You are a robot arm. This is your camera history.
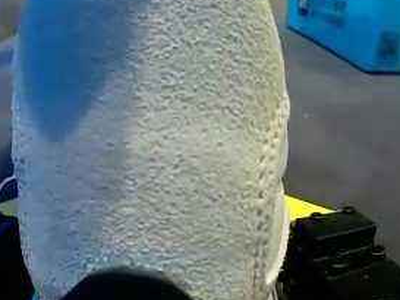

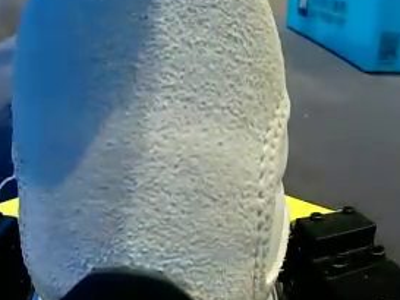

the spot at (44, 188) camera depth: 6.8 centimeters
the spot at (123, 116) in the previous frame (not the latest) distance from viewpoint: 5.9 centimeters
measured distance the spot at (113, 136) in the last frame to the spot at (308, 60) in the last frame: 43.2 centimeters
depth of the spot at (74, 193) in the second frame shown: 6.6 centimeters
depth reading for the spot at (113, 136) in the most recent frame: 6.5 centimeters
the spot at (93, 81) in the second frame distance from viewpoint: 6.5 centimeters
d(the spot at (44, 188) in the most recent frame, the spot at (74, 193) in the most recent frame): 0.9 centimeters
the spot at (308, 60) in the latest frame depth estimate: 43.5 centimeters
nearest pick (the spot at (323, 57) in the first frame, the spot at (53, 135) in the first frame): The spot at (53, 135) in the first frame
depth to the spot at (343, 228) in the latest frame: 8.6 centimeters
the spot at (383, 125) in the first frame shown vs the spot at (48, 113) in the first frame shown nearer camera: The spot at (48, 113) in the first frame shown
